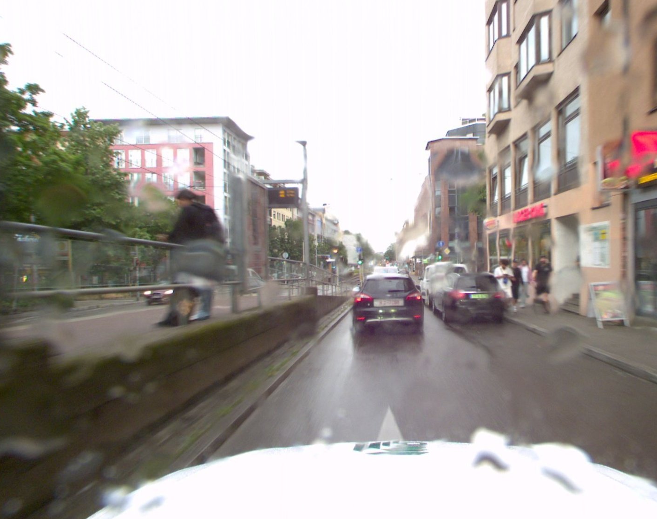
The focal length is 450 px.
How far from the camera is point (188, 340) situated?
4.74 meters

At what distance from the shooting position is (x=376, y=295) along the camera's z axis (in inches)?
420

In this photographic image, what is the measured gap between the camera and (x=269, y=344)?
819cm

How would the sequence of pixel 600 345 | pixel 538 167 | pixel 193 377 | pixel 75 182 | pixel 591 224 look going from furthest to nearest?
pixel 75 182 → pixel 538 167 → pixel 591 224 → pixel 600 345 → pixel 193 377

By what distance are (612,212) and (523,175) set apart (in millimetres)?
8452

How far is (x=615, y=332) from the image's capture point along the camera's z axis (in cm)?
851

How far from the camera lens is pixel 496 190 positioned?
23.2 metres

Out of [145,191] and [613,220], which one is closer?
[613,220]

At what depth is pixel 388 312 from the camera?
10492 mm

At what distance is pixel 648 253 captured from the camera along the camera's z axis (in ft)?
28.8

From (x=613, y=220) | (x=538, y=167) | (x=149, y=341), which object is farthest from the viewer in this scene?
(x=538, y=167)

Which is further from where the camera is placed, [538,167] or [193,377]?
[538,167]

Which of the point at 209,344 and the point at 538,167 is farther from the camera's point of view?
the point at 538,167

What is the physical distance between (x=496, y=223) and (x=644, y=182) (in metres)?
13.1

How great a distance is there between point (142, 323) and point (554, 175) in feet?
43.0

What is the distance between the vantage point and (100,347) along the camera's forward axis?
379 centimetres

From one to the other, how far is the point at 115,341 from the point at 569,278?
13882 mm

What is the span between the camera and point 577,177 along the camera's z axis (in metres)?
12.5

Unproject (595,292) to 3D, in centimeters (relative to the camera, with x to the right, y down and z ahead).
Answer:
(616, 74, 964)

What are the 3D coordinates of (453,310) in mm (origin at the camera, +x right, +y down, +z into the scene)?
(3576, 1415, 12333)

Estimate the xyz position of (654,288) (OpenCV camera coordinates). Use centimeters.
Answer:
(676, 58, 851)

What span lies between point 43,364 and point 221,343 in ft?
9.18

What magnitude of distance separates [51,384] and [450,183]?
194 feet
